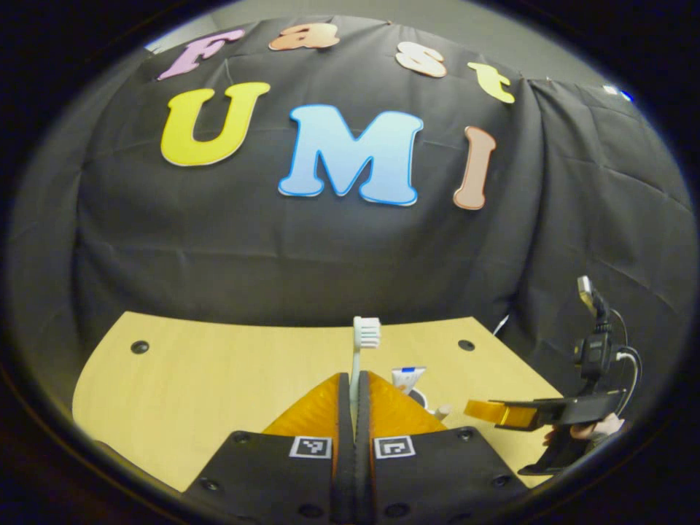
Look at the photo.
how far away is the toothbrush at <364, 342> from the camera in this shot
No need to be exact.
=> 125 mm.
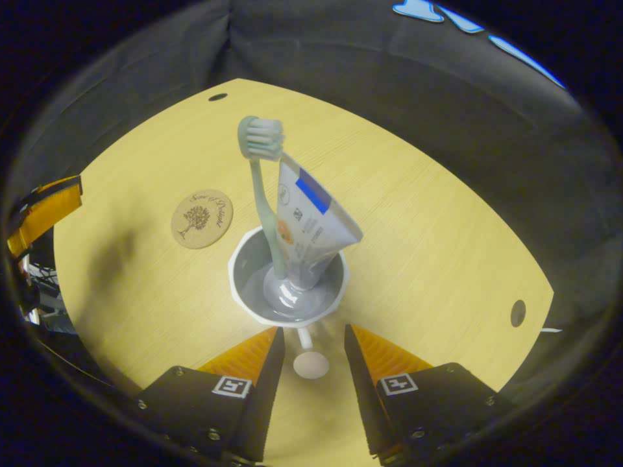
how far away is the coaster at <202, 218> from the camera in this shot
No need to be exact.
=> 255 mm.
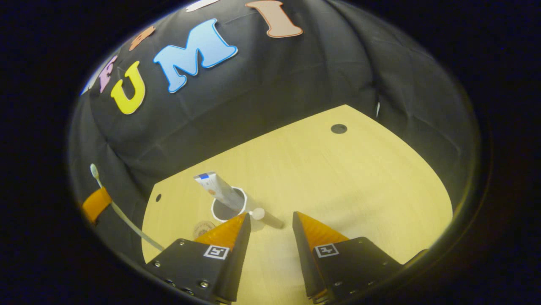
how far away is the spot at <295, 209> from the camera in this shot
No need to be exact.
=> 272 mm.
